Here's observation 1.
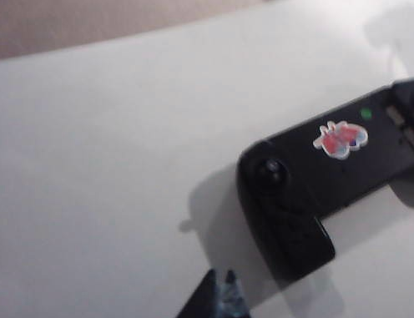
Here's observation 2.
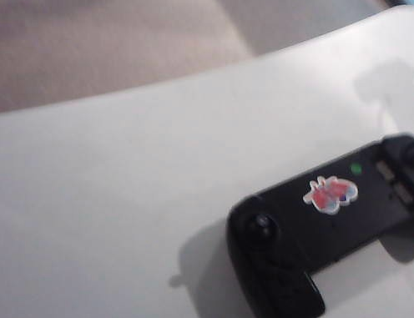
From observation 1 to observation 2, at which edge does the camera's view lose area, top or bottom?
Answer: Bottom.
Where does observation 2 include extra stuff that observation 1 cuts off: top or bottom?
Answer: Top.
